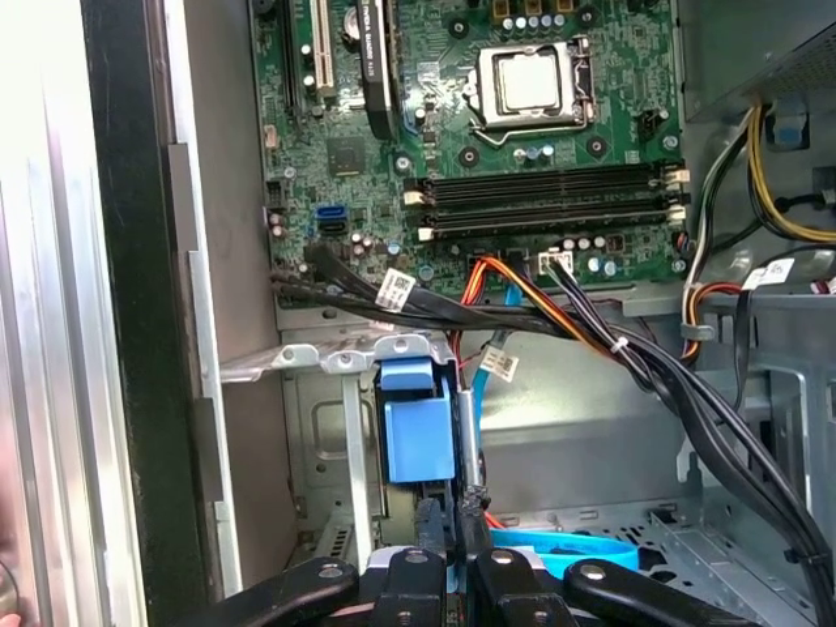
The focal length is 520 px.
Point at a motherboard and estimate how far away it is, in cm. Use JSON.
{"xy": [442, 133], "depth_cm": 30.2}
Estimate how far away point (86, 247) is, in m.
0.322
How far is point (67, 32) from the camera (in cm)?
31.7
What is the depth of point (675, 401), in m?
0.237
